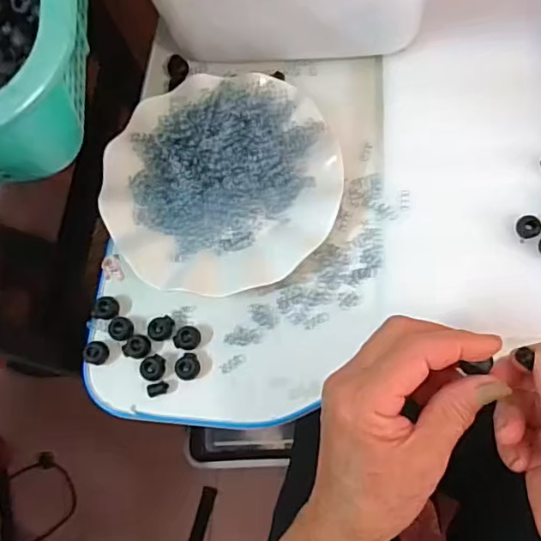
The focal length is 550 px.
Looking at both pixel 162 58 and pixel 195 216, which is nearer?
pixel 195 216

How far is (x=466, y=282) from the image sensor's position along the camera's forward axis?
1.333ft

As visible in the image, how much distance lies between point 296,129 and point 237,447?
0.700 metres

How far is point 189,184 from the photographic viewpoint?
0.434 m

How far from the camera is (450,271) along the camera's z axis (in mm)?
411

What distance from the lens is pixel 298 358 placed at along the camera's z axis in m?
0.406

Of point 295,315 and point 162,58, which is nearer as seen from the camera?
point 295,315

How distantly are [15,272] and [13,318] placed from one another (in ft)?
0.151

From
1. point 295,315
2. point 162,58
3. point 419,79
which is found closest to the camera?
point 295,315

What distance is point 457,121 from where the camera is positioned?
0.439 metres

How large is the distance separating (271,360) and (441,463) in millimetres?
170

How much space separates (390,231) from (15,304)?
38.1cm

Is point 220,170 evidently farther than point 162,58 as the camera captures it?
No

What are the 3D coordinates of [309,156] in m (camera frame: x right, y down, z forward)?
(0.033, -0.089, 0.435)

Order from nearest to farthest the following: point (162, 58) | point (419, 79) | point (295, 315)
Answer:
point (295, 315) < point (419, 79) < point (162, 58)

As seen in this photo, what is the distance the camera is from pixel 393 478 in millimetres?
260

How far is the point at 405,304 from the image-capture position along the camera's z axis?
409 mm

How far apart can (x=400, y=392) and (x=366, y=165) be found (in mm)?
232

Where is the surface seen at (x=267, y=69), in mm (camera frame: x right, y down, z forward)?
(1, -175, 491)

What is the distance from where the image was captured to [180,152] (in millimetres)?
435

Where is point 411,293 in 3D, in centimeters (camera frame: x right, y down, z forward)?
(11.0, 1.9, 41.1)

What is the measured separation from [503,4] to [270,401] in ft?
1.287

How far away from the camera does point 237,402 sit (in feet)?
1.314
